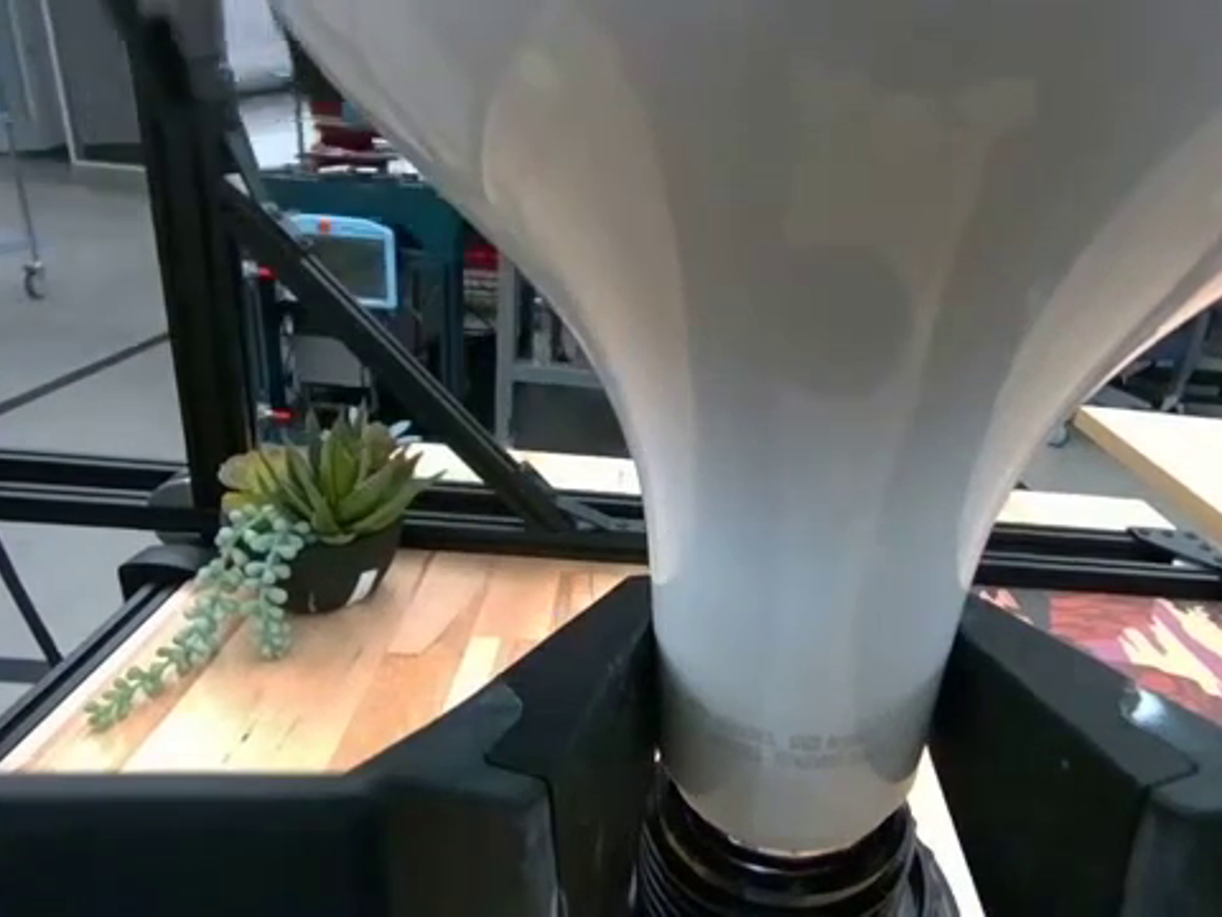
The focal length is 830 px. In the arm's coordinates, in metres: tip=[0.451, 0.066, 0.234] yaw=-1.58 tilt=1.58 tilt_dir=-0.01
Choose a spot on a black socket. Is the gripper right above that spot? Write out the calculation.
Black socket: pixel (770, 864)
Spot straight below the gripper: below the image
Error right in the image ≈ -0.004 m
Error up in the image ≈ -0.027 m, after correcting for the viewing angle (in raw pixels, the point is above the landing spot)
Image right, in the arm's axes = (cos(yaw), sin(yaw)) = (cos(-1.58), sin(-1.58)) = (-0.009, -1.000)
Image up, in the arm's axes = (-sin(yaw), cos(yaw)) = (1.000, -0.009)
Move = error right × image right + error up × image up = -0.004 × (-0.009, -1.000) + (-0.027) × (1.000, -0.009) = (-0.027, 0.004) m
Target = tip + move = (0.451, 0.066) + (-0.027, 0.004) = (0.424, 0.070) m
Distance to move = √((-0.027)² + 0.004²) = 0.027 m
Lined up (within 0.02 m)? 0.027 ≥ 0.02, so no
